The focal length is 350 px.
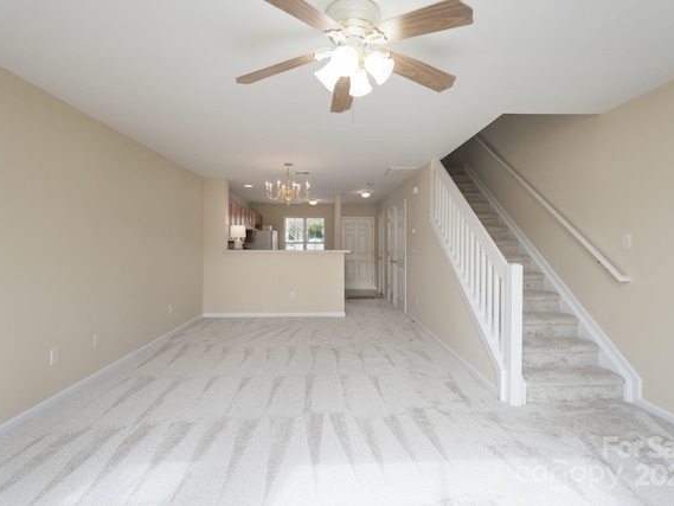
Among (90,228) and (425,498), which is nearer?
(425,498)

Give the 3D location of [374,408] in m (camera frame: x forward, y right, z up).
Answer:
(2.54, 0.28, -1.14)

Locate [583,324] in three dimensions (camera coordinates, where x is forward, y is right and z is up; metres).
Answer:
(3.09, 2.24, -0.64)

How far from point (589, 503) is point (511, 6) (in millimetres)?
2360

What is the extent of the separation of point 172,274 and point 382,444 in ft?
12.1

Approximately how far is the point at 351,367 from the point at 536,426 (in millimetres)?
1629

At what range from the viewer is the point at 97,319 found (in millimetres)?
3164

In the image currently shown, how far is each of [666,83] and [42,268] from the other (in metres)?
4.60

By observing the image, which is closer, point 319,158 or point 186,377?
point 186,377

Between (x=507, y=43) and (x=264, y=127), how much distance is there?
2.12 metres

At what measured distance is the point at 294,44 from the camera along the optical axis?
6.51 feet

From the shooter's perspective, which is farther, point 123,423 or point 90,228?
point 90,228

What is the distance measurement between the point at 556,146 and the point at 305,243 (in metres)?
6.84

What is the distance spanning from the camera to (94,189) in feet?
10.1

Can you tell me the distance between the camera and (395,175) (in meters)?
5.45

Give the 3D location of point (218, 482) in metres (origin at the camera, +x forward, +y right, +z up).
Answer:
(1.76, -0.59, -1.15)

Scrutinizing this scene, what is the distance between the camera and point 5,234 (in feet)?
7.43

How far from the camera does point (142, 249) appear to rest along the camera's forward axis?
154 inches

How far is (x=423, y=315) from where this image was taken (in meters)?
4.89

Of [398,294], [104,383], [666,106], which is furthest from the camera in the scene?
[398,294]

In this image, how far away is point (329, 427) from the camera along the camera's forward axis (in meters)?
2.28

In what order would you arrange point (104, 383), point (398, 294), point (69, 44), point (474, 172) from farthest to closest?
1. point (398, 294)
2. point (474, 172)
3. point (104, 383)
4. point (69, 44)

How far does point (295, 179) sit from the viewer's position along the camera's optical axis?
228 inches
